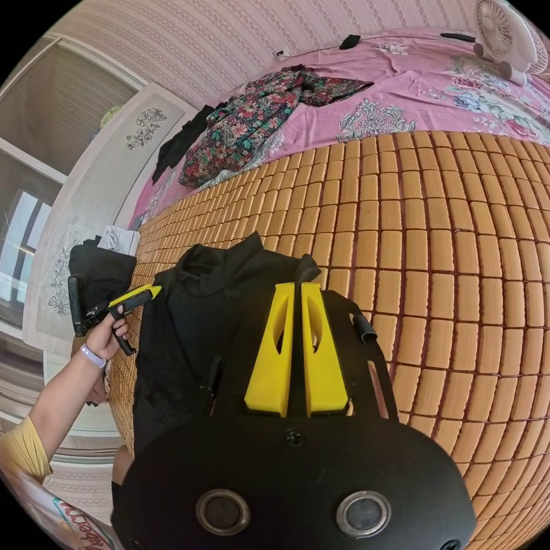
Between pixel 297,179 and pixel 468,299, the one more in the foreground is pixel 468,299.
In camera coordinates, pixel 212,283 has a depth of 27 cm.
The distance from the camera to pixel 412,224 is 15 cm.
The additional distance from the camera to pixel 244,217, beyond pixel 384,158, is 11 cm.
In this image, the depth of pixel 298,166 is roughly 27 cm.
